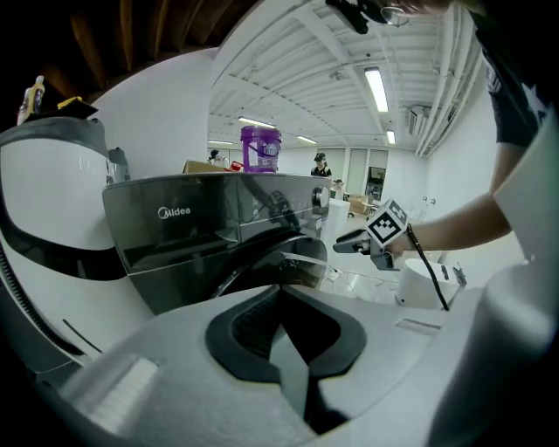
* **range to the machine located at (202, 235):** 7.5 in.
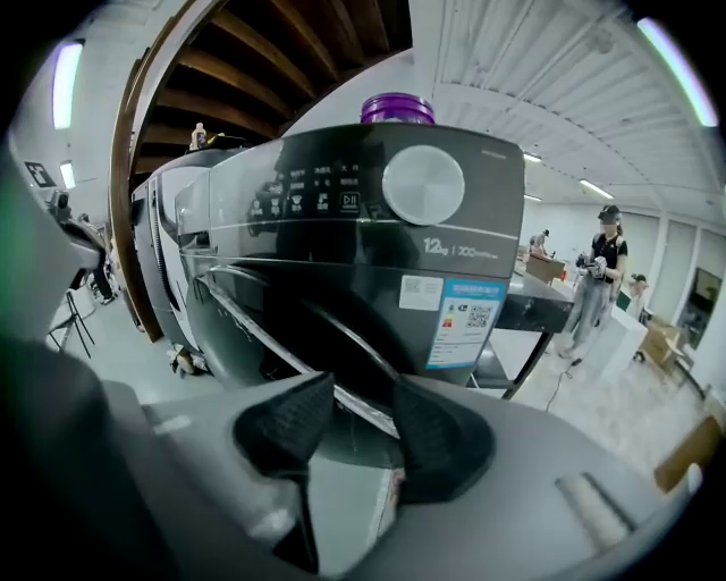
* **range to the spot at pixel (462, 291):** 5.6 in.
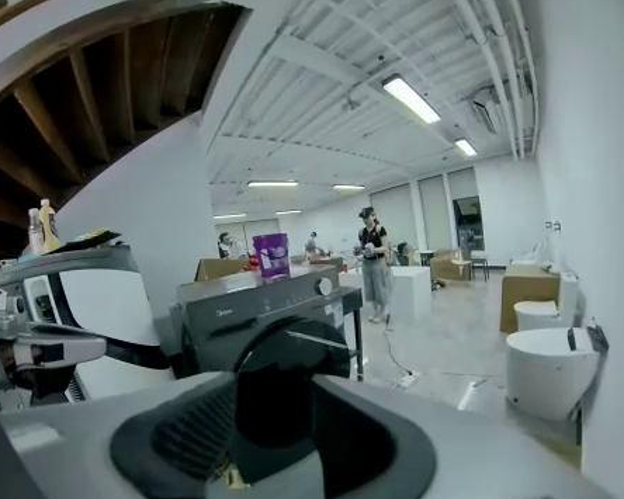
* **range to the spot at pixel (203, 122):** 72.1 in.
